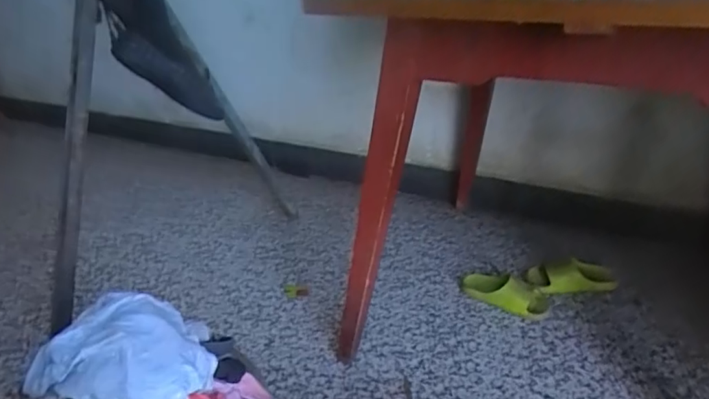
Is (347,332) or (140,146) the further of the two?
(140,146)

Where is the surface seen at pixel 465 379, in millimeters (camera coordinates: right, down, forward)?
(192, 312, 889)

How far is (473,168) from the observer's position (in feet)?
4.456

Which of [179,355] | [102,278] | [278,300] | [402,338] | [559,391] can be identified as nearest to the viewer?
[179,355]

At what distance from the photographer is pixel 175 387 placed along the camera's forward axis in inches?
21.94

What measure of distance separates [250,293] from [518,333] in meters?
0.567

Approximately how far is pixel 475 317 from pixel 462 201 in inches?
17.79

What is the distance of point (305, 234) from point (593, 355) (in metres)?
0.734

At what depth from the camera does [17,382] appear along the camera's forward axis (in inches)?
37.56

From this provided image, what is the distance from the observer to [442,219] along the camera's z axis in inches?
54.05

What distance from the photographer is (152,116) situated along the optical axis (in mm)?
2007

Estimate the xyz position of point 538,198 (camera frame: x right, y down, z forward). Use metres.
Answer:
(0.481, -0.003, 1.340)

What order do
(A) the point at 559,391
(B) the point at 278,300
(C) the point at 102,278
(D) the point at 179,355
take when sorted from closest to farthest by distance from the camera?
(D) the point at 179,355, (A) the point at 559,391, (B) the point at 278,300, (C) the point at 102,278

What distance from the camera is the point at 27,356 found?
3.338 ft

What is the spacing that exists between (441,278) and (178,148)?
1.313 m

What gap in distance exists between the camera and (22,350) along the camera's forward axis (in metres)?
1.030

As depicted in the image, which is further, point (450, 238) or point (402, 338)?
point (450, 238)

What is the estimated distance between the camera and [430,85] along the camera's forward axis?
1.090 meters

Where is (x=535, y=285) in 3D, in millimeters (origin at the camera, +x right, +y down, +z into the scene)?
(376, 178, 1066)

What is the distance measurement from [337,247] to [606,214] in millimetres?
663

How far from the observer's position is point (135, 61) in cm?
109.0

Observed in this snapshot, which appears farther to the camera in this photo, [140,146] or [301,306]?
[140,146]

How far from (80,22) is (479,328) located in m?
1.020
